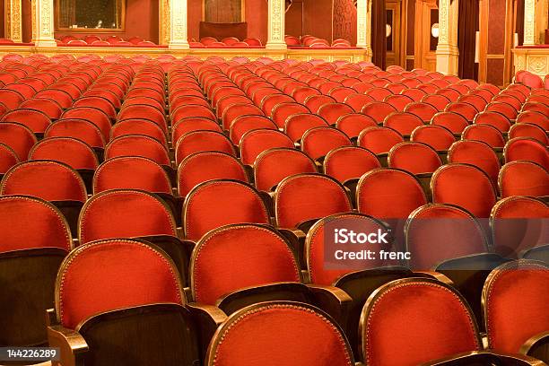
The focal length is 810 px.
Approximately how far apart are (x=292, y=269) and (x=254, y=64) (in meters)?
11.5

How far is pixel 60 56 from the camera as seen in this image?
15430mm

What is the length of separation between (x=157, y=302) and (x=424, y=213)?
137cm

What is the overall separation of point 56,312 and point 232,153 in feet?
9.57

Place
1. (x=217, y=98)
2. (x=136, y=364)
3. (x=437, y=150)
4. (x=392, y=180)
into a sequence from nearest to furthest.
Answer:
(x=136, y=364)
(x=392, y=180)
(x=437, y=150)
(x=217, y=98)

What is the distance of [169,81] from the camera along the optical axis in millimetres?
10984

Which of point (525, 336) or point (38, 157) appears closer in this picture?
point (525, 336)

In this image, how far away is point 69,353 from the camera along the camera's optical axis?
2410mm

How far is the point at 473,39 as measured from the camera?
1773 cm

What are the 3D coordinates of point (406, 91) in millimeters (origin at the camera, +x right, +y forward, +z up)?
(1539, 9383, 1069)

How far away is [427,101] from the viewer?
8.64m

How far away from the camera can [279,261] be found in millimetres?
3062

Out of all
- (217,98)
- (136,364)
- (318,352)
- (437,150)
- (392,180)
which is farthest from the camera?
(217,98)

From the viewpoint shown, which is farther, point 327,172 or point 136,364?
point 327,172

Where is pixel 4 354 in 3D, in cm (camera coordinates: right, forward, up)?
(-104, 311, -66)

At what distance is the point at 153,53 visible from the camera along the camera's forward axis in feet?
57.1

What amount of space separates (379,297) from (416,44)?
20.0 metres

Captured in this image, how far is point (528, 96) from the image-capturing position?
31.1 feet

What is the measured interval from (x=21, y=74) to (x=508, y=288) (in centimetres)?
926

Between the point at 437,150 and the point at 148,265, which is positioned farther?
the point at 437,150

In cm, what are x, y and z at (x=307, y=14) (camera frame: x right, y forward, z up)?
(89, 2191, 457)

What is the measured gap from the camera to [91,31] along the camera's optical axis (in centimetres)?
2125

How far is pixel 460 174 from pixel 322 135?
4.95 feet
